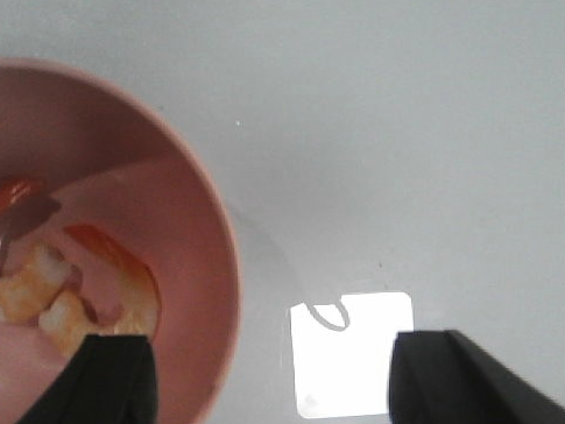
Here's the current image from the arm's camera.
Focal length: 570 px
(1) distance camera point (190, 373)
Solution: About 19.0 cm.
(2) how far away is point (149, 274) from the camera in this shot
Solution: Looks like 22.3 cm.
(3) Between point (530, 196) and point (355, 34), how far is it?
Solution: Roughly 9.8 cm in a straight line.
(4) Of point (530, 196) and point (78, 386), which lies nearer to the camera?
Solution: Point (78, 386) is the nearer one.
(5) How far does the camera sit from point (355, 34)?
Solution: That's 23.6 cm.
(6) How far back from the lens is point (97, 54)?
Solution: The depth is 23.0 cm.
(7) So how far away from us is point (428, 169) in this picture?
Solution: 24.0 cm.
